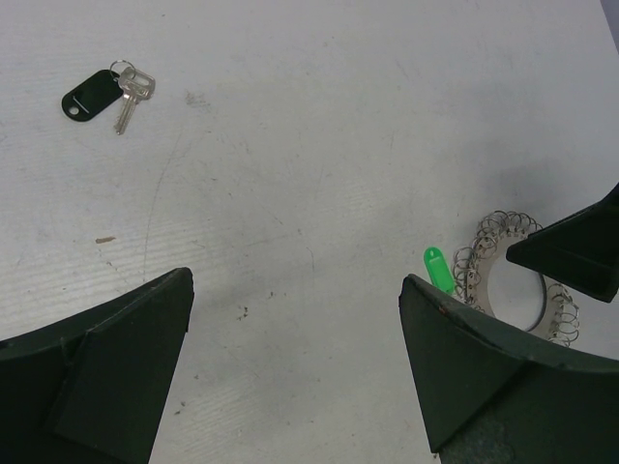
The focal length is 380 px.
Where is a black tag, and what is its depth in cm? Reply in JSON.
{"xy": [100, 91], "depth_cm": 27.9}
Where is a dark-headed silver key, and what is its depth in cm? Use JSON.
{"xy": [136, 84], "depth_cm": 29.0}
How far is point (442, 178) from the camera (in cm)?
38.8
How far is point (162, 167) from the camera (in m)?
0.29
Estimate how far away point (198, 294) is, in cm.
28.4
